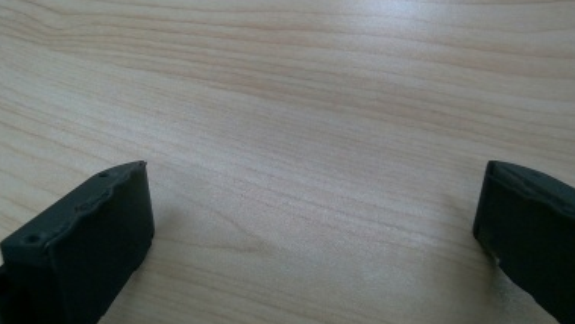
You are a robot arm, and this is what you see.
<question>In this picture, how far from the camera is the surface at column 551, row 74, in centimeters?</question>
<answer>About 12.2 cm.</answer>
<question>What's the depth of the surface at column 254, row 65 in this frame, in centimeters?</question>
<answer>That's 12.5 cm.</answer>
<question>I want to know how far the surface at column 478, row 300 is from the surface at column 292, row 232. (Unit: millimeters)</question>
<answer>Approximately 54 mm.</answer>
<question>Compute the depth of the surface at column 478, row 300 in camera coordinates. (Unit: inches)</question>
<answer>3.6 in.</answer>
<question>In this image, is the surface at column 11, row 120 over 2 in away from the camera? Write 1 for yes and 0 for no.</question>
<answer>1</answer>
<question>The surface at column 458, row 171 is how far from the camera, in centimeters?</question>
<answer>Its depth is about 10.6 cm.</answer>
